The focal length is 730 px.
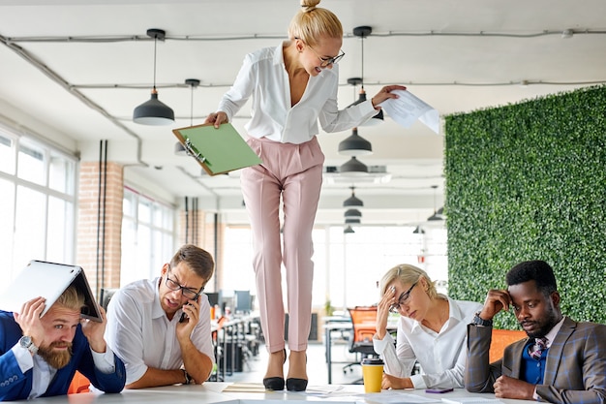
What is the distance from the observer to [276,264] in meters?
2.57

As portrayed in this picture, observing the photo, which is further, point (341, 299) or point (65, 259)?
point (341, 299)

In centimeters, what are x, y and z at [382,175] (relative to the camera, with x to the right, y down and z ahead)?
(125, -41, 1142)

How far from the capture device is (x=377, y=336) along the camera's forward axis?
2.95m

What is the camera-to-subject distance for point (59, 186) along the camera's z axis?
420 inches

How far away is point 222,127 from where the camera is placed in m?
2.32

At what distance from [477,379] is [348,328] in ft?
25.5

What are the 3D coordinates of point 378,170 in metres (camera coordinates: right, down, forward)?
(1.28, -0.53, 12.42)

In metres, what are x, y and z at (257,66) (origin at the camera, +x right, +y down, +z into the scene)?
(-0.15, -0.47, 2.50)

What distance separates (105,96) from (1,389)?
701 centimetres

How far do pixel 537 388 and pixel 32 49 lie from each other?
6.13 meters

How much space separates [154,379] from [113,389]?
0.27 meters

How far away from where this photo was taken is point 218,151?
7.52 feet

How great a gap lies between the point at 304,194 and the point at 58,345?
0.95 meters

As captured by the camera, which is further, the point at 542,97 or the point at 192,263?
the point at 542,97

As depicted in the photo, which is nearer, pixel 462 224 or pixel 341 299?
pixel 462 224

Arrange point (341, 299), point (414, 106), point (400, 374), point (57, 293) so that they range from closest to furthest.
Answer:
point (57, 293) < point (414, 106) < point (400, 374) < point (341, 299)

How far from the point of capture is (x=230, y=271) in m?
19.5

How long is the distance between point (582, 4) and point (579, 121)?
1.27 meters

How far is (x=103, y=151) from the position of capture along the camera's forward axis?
36.2ft

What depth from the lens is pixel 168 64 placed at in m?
7.41

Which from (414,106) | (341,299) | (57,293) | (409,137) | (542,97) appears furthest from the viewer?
(341,299)

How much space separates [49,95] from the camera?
8586mm
